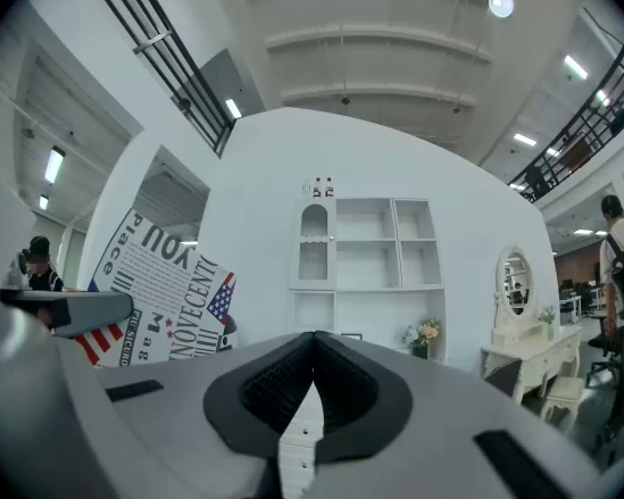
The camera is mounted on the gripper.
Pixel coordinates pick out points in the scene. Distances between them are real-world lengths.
I want to know how far the spot at (277, 157) is from the spot at (452, 117).
=> 5.83 metres
I want to know how far the spot at (265, 309) is from the spot at (268, 357).
=> 1.32 metres
I want to know how far the spot at (330, 84) is from the spot at (277, 222).
=> 4.42 metres
Which is at less depth: the spot at (277, 157) or the spot at (277, 222)?
=> the spot at (277, 222)
How far does the spot at (330, 84) lie from the point of view of this shot?
=> 3.31 metres
How far away from the viewer does the spot at (452, 117) sit?
=> 3.49 metres
I want the one farther from the camera, the spot at (265, 309) or the spot at (268, 357).
=> the spot at (265, 309)
Check: the spot at (242, 231) nearer than 0.7 metres to camera?
=> no
